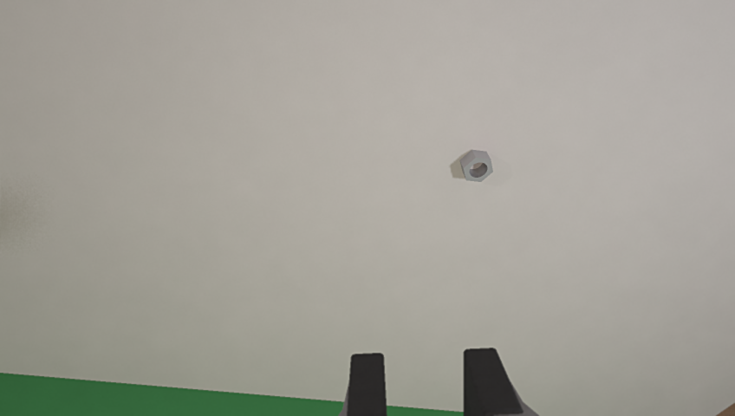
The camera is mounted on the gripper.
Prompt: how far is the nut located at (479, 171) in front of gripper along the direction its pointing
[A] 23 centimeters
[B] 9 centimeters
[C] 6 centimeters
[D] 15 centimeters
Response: [A]

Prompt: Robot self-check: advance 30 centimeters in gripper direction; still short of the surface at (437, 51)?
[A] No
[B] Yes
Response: [A]

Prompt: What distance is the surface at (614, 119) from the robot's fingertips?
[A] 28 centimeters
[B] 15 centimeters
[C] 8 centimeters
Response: [A]

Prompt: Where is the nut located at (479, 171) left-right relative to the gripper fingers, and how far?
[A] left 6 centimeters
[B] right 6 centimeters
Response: [B]

